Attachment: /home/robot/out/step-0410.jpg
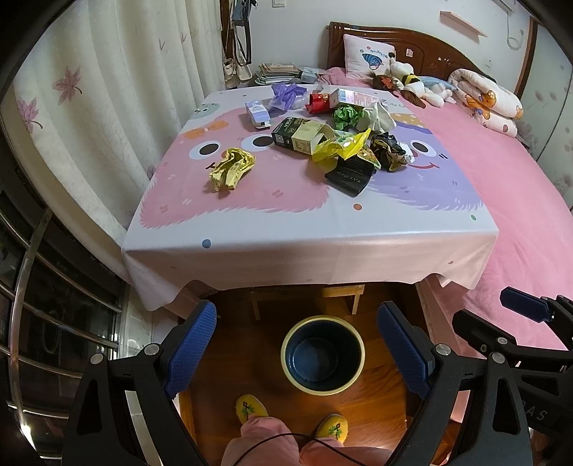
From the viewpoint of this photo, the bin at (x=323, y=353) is 70.4 cm away.
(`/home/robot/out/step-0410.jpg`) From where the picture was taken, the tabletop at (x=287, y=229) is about 26.2 cm away.
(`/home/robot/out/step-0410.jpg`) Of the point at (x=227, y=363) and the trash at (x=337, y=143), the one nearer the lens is the trash at (x=337, y=143).
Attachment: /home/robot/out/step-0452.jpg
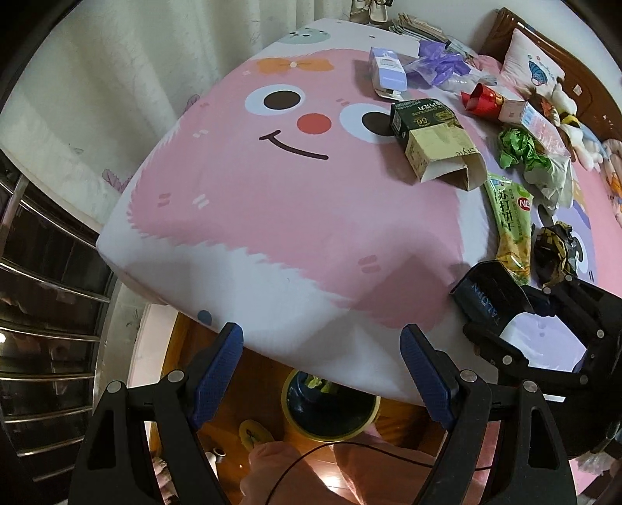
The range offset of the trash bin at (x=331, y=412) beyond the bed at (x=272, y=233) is 47.4 cm.
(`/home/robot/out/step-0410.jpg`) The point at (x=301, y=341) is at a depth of 71.7 cm.
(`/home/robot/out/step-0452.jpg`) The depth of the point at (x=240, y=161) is 18.2 cm.
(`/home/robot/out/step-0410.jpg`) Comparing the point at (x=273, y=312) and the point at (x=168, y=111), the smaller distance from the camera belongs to the point at (x=168, y=111).
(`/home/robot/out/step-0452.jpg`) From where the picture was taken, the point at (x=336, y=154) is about 18.7 cm away.
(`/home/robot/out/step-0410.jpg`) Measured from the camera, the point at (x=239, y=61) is 93.5 cm away.
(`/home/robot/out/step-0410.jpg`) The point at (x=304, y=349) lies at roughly 71.0 cm from the camera.
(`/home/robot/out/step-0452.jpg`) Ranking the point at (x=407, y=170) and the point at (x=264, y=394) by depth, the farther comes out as the point at (x=264, y=394).
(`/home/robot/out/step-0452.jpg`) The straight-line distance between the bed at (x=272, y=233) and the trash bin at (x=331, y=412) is 67.5 cm.
